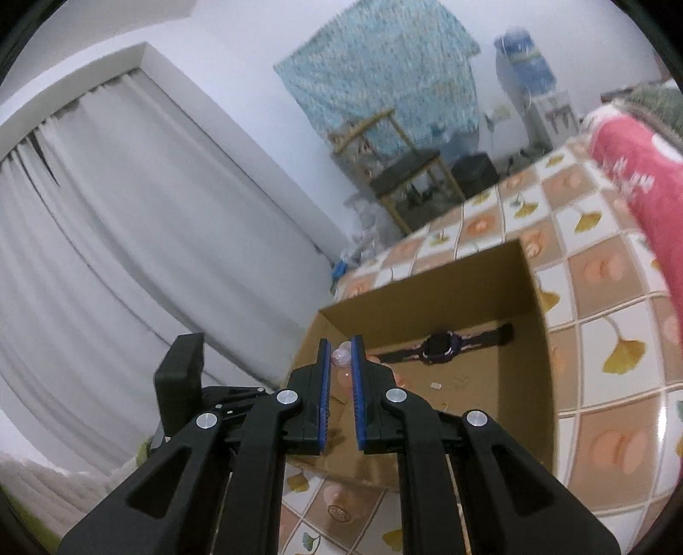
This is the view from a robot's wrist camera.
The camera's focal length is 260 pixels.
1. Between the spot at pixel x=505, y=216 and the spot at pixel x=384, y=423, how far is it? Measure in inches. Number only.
18.4
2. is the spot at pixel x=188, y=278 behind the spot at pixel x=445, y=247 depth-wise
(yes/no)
yes
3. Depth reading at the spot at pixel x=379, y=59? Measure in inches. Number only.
48.3
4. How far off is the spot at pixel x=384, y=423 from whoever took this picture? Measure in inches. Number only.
2.8
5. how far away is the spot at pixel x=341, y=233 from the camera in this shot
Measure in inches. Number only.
68.9
